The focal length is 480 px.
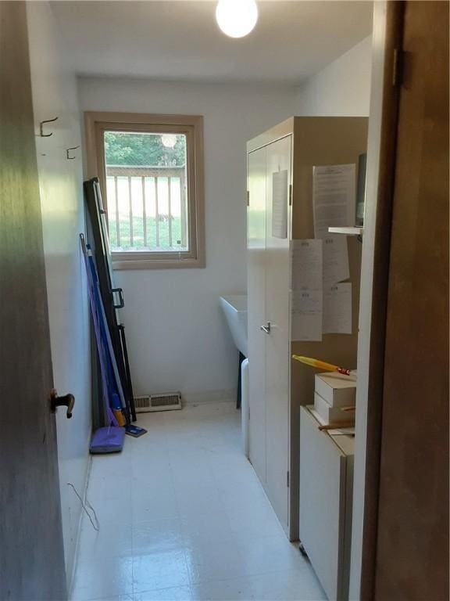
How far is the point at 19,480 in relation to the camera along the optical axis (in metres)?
0.99

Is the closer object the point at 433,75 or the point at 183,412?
the point at 433,75

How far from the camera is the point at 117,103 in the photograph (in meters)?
3.31

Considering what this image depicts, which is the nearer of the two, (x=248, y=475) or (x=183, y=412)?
(x=248, y=475)

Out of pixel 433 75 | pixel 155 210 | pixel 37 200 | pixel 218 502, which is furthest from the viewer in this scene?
pixel 155 210

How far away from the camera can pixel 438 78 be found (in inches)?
35.7

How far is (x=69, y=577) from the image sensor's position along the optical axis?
1.94m

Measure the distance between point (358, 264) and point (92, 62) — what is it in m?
2.07

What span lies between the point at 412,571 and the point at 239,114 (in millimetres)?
3162

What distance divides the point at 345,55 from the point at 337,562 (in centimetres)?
261

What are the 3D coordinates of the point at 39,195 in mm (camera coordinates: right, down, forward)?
(-541, -307, 1389)

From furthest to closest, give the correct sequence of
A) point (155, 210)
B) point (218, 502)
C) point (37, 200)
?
point (155, 210) → point (218, 502) → point (37, 200)

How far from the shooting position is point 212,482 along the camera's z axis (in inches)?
107

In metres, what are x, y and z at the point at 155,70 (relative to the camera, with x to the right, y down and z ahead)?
(-0.45, -1.48, 3.07)

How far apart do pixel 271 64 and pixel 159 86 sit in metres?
0.84

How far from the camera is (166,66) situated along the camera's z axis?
298 cm

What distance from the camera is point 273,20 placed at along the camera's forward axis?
2.27m

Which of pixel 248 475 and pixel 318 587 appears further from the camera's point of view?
pixel 248 475

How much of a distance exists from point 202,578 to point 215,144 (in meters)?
2.77

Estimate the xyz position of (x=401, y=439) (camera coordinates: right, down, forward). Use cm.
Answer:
(40, 32, 109)

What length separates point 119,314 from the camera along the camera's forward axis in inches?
138

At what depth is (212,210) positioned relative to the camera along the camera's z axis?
3600 millimetres

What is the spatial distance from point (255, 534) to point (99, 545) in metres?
0.72
